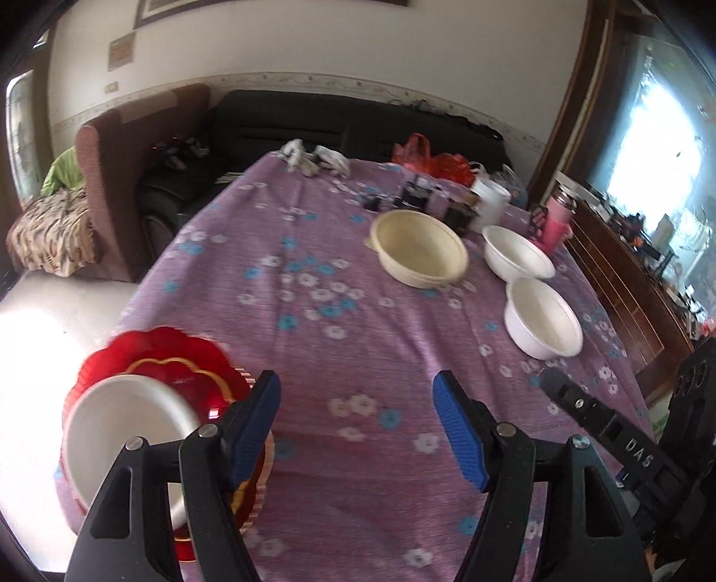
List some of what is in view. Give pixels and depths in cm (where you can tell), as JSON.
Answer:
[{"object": "white cup", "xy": [492, 204], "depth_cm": 49.4}, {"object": "white bowl", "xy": [121, 425]}, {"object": "red bag", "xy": [430, 159], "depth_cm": 111.1}, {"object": "purple flowered tablecloth", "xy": [358, 349], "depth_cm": 29.8}, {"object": "pink bottle", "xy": [557, 220], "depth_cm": 47.1}, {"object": "cream bowl", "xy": [419, 249], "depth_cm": 44.1}]

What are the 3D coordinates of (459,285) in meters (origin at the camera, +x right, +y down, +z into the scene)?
(0.158, -0.025, 0.407)

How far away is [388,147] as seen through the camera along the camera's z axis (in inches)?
52.29

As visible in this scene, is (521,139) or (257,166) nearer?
(257,166)

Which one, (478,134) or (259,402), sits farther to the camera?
(478,134)

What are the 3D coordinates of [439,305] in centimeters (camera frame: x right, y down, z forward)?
(11.4, 0.6, 37.0)

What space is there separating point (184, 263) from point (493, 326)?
0.442m

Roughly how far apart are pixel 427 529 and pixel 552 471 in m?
0.181

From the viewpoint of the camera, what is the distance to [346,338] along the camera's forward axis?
305mm

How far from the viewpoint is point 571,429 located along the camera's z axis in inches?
10.16

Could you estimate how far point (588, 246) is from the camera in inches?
37.49

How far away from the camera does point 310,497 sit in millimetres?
181

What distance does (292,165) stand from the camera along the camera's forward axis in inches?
22.17

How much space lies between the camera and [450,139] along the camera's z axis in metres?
1.311

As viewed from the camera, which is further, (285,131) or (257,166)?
(285,131)

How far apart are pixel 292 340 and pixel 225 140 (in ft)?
5.001

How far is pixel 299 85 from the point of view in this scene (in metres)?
1.282

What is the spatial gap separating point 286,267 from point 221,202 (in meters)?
0.217
